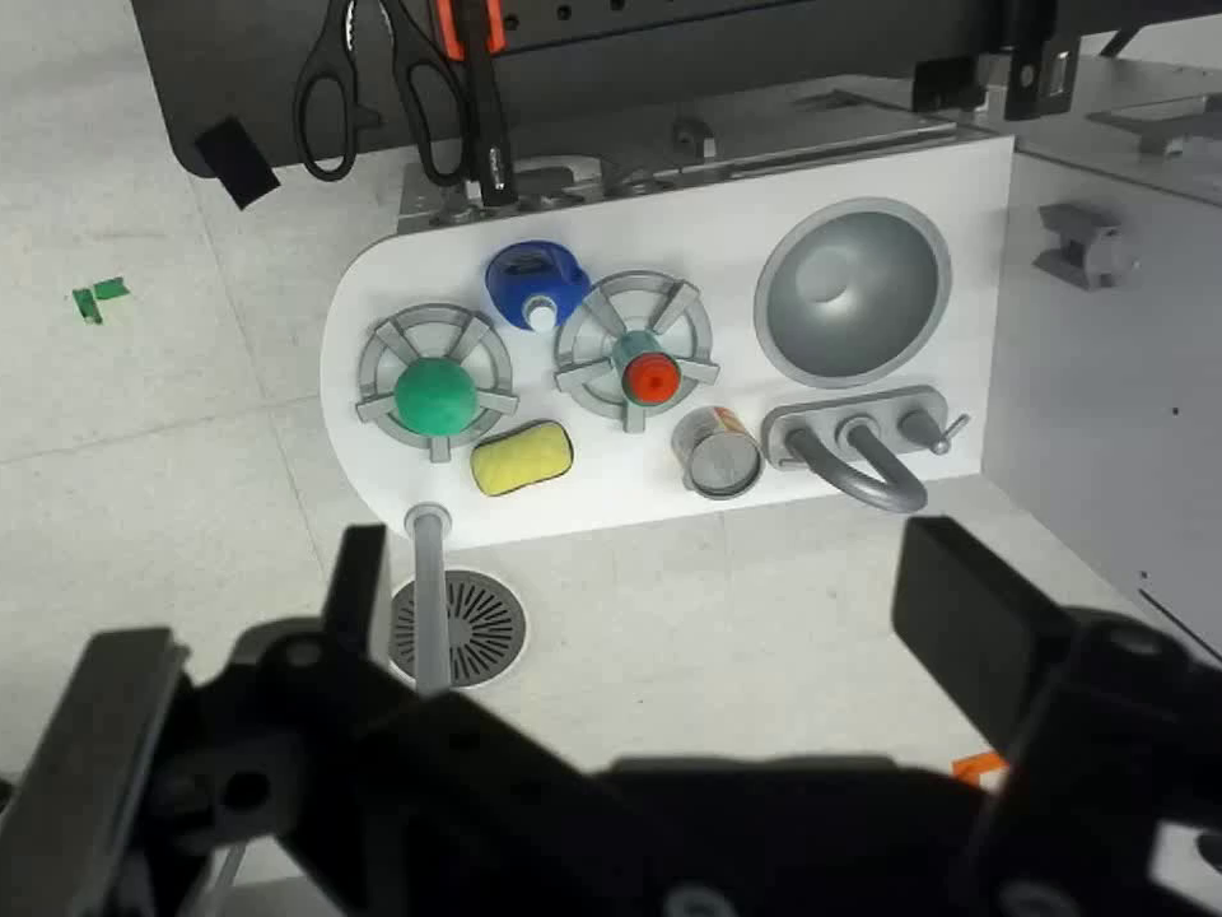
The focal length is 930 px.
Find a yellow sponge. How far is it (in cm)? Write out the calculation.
Pixel: (522, 456)
Opposite edges: (472, 474), (569, 442)
Size in pixels = sqrt((569 - 472)^2 + (474 - 442)^2) = 102 px
Real size ≈ 9.1 cm
Depth = focal length * real size / size in pixels = 930 * 9.1 / 102 = 83.0 cm
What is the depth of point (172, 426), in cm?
141.7
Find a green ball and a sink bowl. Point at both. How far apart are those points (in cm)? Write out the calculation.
Green ball: pixel (437, 405), depth ≈ 77.9 cm
Sink bowl: pixel (856, 275), depth ≈ 81.2 cm
Difference across the image ≈ 38.0 cm
Depth difference = 81.2 - 77.9 = 3.3 cm
Total distance = sqrt(difference across the image^2 + depth difference^2) = sqrt(38.0^2 + 3.3^2) = 38.1 cm
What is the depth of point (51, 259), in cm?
129.6
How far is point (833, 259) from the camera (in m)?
0.806
